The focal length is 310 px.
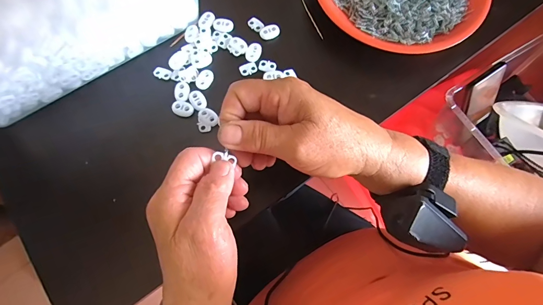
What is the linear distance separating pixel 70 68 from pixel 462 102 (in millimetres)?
550

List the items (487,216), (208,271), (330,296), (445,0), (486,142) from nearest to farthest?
(208,271) → (487,216) → (330,296) → (445,0) → (486,142)

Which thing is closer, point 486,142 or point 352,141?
point 352,141

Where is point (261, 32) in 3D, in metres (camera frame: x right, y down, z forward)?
(-0.011, -0.135, 0.351)

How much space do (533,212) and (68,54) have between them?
0.422m

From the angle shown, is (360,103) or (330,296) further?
(360,103)

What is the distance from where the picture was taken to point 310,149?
8.33 inches

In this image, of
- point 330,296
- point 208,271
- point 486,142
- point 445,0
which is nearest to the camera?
point 208,271

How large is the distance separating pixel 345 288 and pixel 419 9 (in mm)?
307

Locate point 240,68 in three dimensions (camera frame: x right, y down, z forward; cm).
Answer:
(-3.4, -9.2, 34.2)

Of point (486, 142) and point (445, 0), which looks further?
point (486, 142)

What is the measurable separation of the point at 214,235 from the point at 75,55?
231 millimetres

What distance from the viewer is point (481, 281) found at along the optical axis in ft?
0.630

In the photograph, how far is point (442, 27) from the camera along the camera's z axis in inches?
13.28

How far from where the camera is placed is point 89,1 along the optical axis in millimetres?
277

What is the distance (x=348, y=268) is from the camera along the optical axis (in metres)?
0.326

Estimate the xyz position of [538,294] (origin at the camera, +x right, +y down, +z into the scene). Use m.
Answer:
(0.142, 0.075, 0.166)

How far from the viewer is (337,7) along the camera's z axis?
35.3 centimetres

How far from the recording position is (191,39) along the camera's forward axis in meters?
0.348

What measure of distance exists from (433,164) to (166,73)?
0.274 metres

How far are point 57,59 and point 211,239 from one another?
9.14 inches

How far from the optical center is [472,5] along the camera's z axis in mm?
345

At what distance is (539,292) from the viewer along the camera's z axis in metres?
0.166
